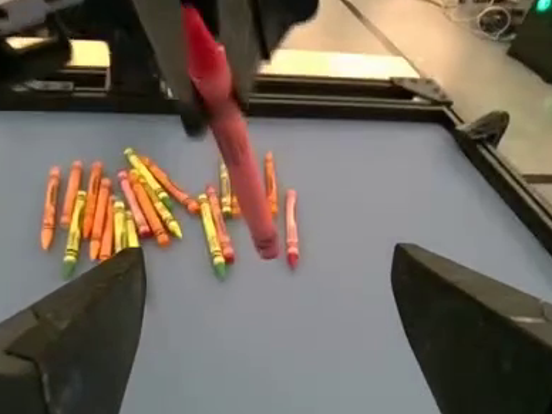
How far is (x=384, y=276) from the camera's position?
374 mm

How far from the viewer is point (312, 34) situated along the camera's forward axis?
118.78 inches

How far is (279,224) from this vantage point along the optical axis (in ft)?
1.302

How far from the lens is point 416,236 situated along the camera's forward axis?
41.7 centimetres

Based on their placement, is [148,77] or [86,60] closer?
[148,77]

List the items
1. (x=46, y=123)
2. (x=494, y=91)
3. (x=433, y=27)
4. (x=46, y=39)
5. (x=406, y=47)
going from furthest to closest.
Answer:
(x=433, y=27) > (x=406, y=47) > (x=494, y=91) > (x=46, y=123) > (x=46, y=39)

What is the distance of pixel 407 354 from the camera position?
1.062 ft

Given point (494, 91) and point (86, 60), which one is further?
point (494, 91)

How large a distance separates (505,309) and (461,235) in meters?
0.374

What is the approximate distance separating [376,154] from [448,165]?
0.078 meters

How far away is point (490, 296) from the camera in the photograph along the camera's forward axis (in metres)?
0.082

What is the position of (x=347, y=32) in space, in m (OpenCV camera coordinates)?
(0.475, -1.181, 3.144)

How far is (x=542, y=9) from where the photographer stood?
3.082 m

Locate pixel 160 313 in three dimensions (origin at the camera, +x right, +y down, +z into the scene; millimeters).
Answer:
(-79, 72, 309)

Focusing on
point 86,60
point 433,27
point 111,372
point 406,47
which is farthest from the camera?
point 433,27

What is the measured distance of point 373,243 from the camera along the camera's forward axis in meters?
0.399

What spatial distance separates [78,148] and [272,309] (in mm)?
245

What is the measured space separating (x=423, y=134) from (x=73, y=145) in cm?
38.8

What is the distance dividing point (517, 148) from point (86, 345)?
2589 millimetres

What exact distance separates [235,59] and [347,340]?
25.3cm

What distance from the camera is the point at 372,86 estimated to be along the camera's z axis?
0.590 metres

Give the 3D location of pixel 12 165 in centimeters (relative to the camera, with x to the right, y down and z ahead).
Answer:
(-23.8, -3.7, 39.1)

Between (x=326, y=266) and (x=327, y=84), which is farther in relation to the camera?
(x=327, y=84)
